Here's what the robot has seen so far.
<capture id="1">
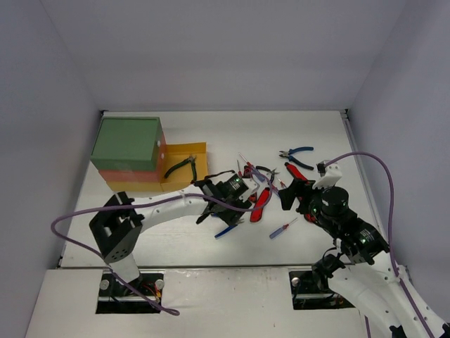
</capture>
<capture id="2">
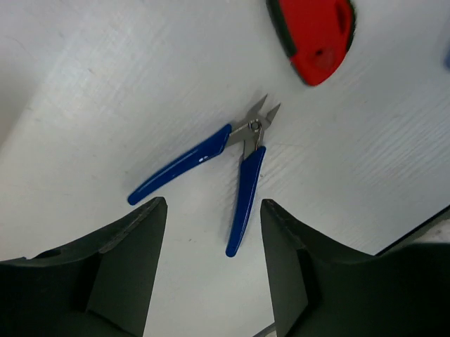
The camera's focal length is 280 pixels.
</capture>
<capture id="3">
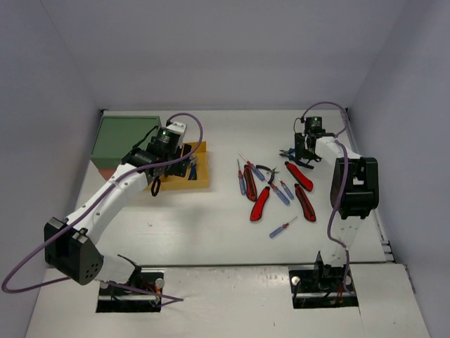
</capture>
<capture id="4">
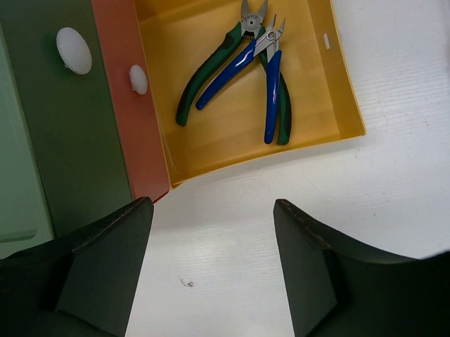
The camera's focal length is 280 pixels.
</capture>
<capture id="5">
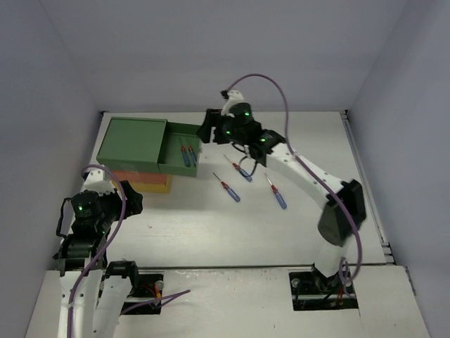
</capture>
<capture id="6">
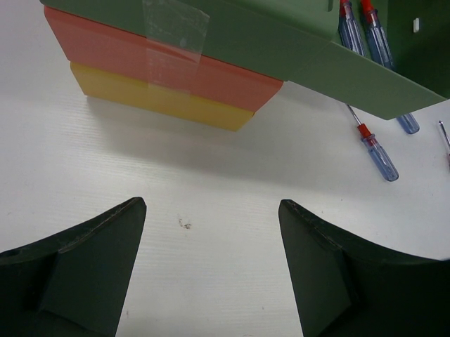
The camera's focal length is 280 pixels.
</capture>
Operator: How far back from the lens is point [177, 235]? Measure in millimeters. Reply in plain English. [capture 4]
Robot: Looks like 339 millimetres.
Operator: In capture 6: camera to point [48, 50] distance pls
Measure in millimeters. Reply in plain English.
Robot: 330 millimetres from the camera.
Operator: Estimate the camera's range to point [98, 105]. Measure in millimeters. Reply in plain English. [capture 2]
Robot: About 178 millimetres.
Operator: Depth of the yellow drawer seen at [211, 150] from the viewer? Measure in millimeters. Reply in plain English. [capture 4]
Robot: The camera is 314 millimetres from the yellow drawer seen at [211, 150].
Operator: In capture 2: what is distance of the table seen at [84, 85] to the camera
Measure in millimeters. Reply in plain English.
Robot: 173 millimetres or so.
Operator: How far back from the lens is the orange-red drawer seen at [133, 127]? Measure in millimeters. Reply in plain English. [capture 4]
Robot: Close to 194 millimetres.
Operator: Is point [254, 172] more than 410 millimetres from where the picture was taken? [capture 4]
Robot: no
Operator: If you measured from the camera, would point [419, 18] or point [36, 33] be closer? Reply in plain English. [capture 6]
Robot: Point [419, 18] is nearer.
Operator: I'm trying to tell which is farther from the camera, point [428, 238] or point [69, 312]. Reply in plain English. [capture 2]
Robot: Point [428, 238] is the more distant one.
